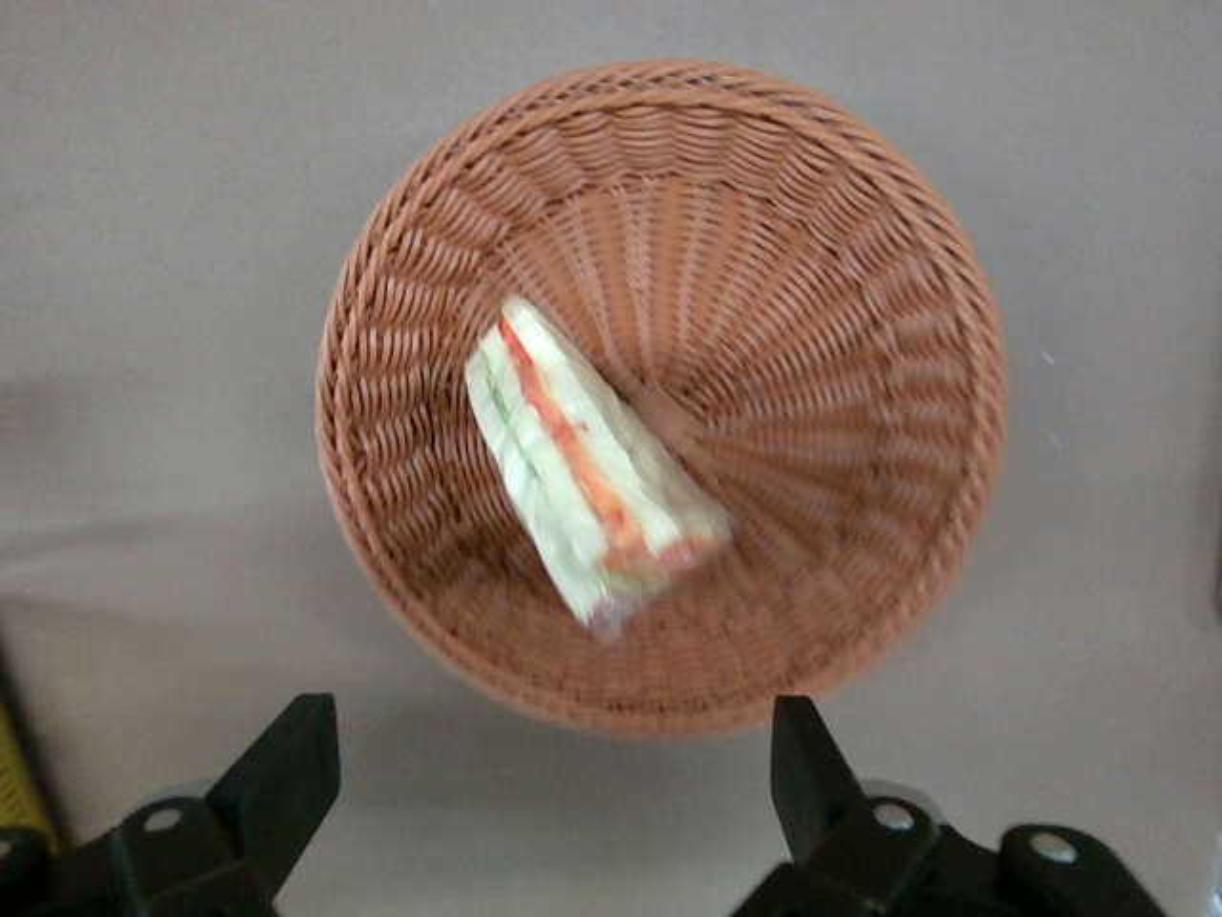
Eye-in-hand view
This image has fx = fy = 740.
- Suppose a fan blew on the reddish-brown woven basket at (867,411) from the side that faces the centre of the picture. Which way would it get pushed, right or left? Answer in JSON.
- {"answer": "right"}
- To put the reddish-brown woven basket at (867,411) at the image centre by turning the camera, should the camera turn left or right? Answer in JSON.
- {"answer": "right"}
